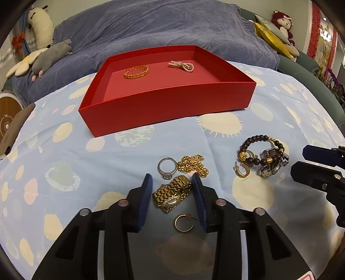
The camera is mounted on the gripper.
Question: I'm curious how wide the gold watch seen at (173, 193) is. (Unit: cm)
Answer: Approximately 2.1 cm.

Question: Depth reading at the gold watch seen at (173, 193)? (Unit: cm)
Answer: Approximately 11.2 cm.

